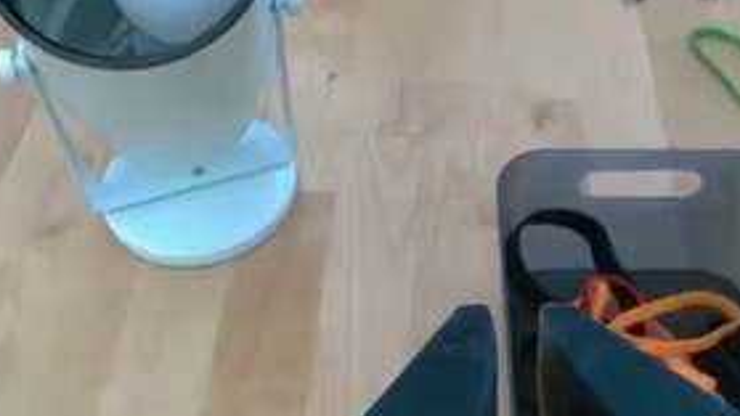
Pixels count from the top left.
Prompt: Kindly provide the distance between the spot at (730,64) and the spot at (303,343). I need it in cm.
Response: 32.3

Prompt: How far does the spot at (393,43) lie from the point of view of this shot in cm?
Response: 55.2

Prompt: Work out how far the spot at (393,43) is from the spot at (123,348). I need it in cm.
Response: 25.5

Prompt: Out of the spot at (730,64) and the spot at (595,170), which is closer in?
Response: spot at (595,170)

